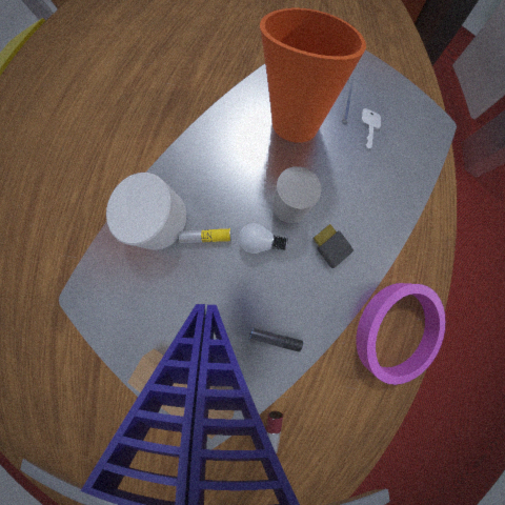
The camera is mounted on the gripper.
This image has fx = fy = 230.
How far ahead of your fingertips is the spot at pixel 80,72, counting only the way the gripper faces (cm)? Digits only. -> 31.0
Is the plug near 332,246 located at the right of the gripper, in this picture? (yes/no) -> Yes.
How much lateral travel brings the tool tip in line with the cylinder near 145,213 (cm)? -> left 5.4
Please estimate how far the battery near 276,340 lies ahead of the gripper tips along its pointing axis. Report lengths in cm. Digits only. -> 3.3
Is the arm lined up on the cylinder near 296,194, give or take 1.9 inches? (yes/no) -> No.
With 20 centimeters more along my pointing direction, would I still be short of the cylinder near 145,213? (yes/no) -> No.
